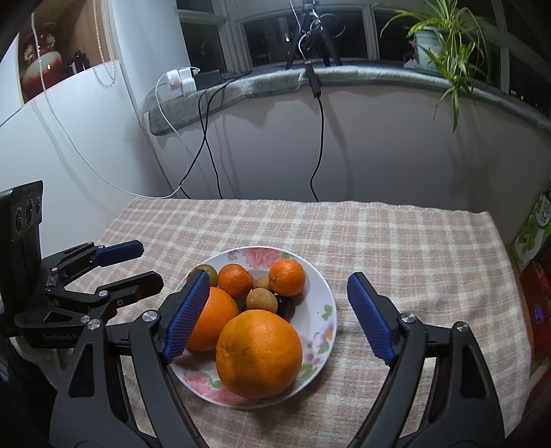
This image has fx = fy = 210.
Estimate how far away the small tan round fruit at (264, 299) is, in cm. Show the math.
Physical size: about 2.9 cm
Endpoints: (246, 297), (277, 301)
Size in the image = sqrt((277 - 246)^2 + (301 - 297)^2) = 31 px
Distance = focal length * physical size / size in the image = 210 * 2.9 / 31 = 19.6 cm
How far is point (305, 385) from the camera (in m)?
0.124
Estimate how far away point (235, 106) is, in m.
0.402
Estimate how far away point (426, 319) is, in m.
0.163
